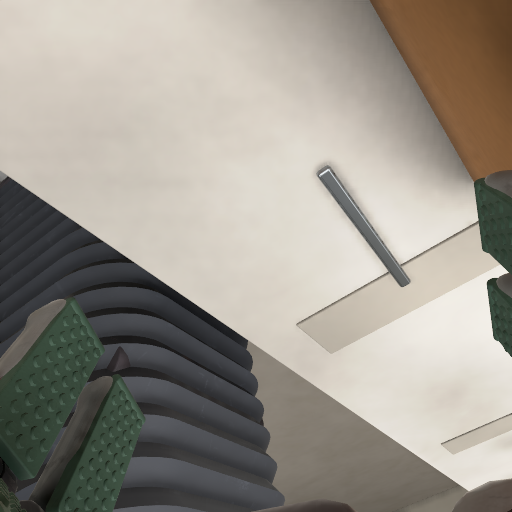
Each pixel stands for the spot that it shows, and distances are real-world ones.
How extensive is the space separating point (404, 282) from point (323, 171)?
0.17 meters

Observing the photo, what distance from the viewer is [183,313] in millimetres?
546

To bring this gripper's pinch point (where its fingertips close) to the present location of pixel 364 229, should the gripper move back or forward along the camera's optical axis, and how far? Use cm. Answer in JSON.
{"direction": "forward", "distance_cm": 24.7}

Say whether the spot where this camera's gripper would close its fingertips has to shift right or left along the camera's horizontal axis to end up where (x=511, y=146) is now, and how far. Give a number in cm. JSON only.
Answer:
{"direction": "right", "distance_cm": 9.6}

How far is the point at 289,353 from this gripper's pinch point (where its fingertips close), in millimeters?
381

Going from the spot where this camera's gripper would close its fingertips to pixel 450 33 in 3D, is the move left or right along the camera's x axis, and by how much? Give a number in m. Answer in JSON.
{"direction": "right", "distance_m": 0.059}

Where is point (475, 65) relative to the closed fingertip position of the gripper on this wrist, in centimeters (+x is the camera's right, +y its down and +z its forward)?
(6.7, -8.3, 2.4)

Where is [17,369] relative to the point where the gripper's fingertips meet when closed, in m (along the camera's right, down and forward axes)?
(-0.063, 0.008, -0.030)

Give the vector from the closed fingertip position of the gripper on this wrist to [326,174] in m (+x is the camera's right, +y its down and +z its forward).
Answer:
(0.042, -0.077, 0.199)

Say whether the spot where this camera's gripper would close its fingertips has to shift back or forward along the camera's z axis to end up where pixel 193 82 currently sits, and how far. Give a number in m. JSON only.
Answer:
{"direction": "forward", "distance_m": 0.138}

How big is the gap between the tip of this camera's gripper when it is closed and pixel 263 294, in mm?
290

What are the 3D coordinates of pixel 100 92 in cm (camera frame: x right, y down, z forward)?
(-9.0, -9.5, 26.6)

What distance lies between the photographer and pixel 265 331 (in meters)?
0.47

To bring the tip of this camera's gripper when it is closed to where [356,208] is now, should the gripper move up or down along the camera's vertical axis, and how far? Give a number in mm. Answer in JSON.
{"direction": "up", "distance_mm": 55}

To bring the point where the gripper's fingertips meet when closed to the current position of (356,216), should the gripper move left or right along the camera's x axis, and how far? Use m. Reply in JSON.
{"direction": "right", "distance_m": 0.072}

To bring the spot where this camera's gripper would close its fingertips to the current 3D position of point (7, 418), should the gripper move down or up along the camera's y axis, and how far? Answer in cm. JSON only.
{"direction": "down", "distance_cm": 1.7}

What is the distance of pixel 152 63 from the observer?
0.26 metres

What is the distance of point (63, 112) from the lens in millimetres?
270

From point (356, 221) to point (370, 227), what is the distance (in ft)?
0.06
